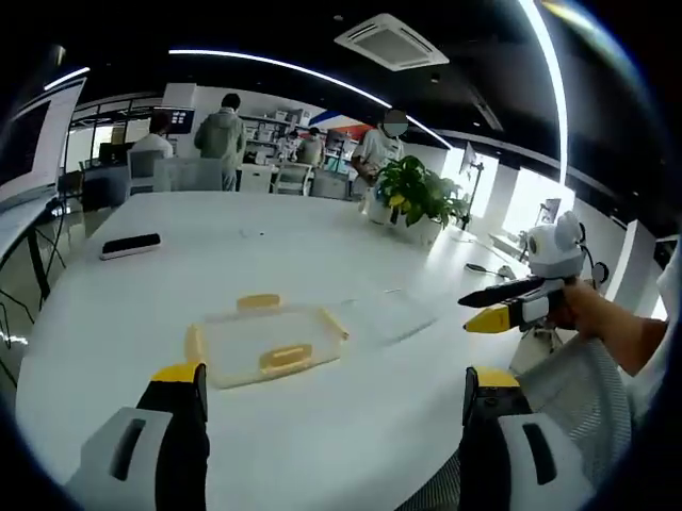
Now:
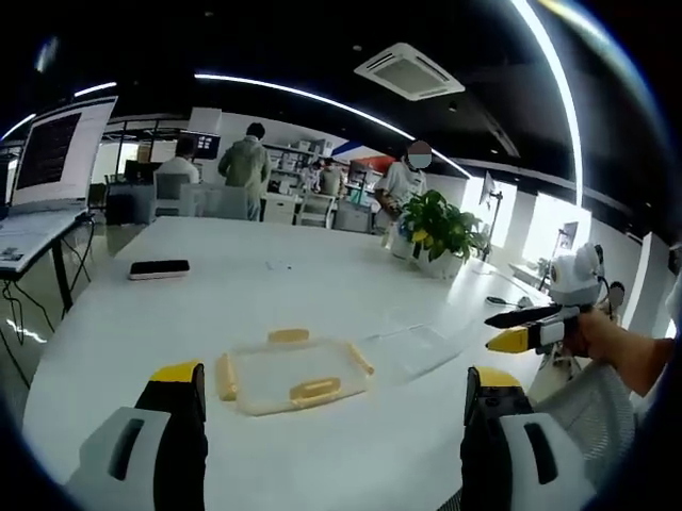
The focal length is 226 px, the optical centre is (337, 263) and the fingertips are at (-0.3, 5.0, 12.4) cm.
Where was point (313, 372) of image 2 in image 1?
[284, 340]
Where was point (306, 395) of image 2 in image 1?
[276, 363]
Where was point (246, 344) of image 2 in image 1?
[215, 312]
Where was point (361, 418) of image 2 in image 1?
[336, 387]
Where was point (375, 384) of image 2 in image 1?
[350, 350]
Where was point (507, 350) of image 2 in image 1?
[489, 331]
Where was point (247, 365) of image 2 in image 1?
[215, 333]
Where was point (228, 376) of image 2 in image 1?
[196, 347]
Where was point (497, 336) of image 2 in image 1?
[476, 316]
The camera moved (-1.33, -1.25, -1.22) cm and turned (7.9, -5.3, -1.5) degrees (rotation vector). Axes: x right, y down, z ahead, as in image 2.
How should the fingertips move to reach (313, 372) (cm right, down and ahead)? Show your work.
In image 1: (284, 340)
Lens distortion: too large to triangulate
Depth by eye ~ 27.2 cm
Right of the camera ~ -3.1 cm
Down from the camera ~ 14.3 cm
From the fingertips = (right, down, depth) - fingertips = (-3.1, 14.3, 27.2) - (-0.3, 5.0, 12.4) = (-2.8, 9.3, 14.8) cm
Would the fingertips close on that exact spot? no
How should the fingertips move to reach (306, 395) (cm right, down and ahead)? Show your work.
In image 1: (276, 363)
Lens distortion: too large to triangulate
Depth by eye ~ 21.1 cm
Right of the camera ~ -3.3 cm
Down from the camera ~ 14.2 cm
From the fingertips = (right, down, depth) - fingertips = (-3.3, 14.2, 21.1) - (-0.3, 5.0, 12.4) = (-3.0, 9.2, 8.7) cm
Would the fingertips close on that exact spot? no
